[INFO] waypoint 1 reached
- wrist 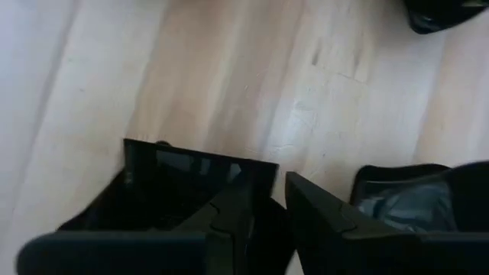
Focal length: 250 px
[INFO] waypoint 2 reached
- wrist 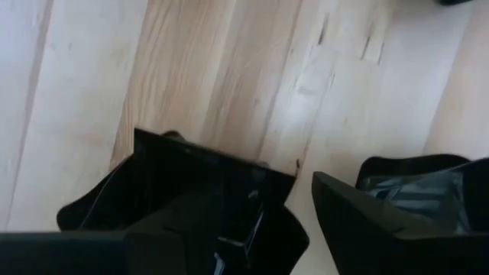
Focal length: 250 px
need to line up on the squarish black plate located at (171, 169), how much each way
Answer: 4.2 cm to the left, 0.5 cm up
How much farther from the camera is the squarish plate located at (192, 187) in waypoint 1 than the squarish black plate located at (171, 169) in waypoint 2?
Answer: 2.1 cm
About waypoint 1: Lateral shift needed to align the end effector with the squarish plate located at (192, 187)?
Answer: 3.8 cm to the left
